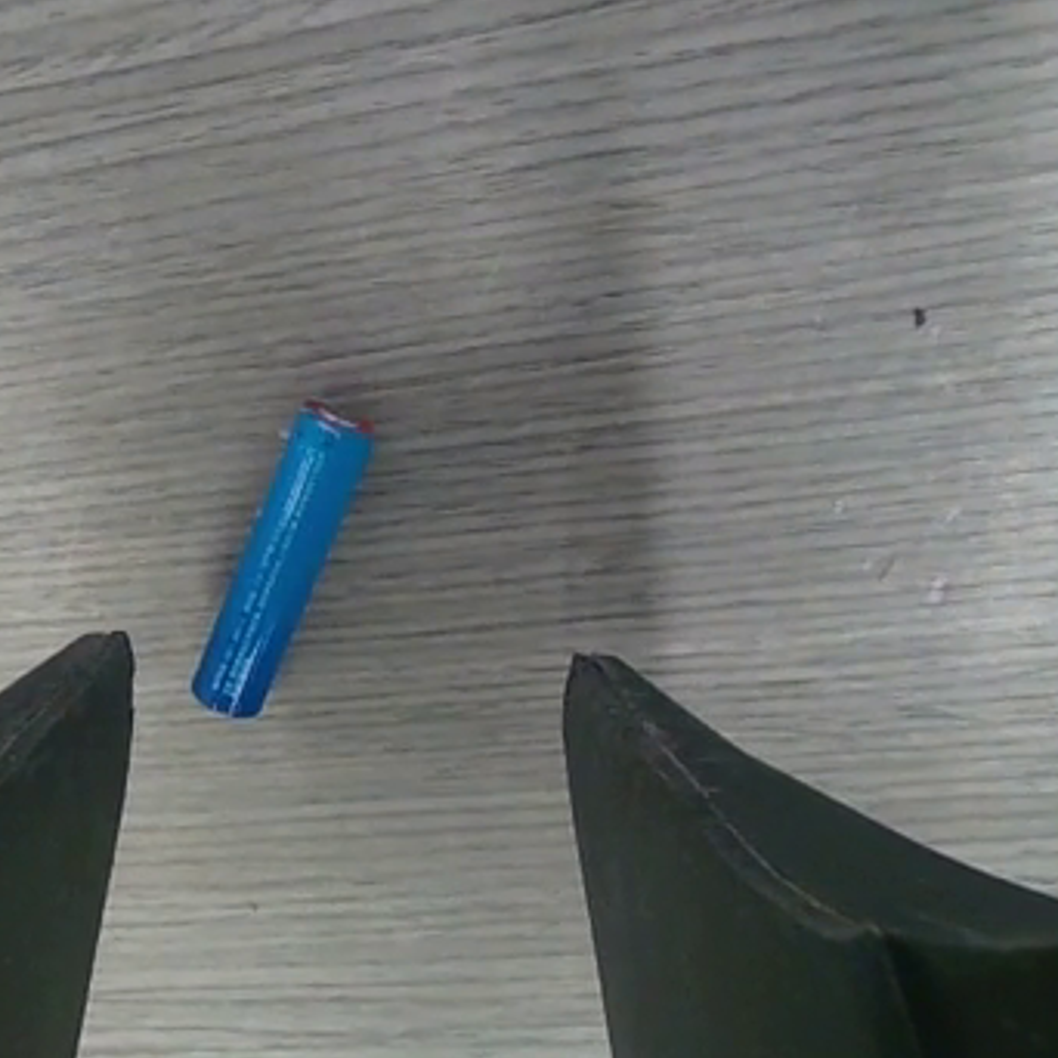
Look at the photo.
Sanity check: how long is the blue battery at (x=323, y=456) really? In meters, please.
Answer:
Around 0.042m, longest side.
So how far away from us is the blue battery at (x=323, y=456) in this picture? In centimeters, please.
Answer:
It's roughly 14.8cm from the lens.
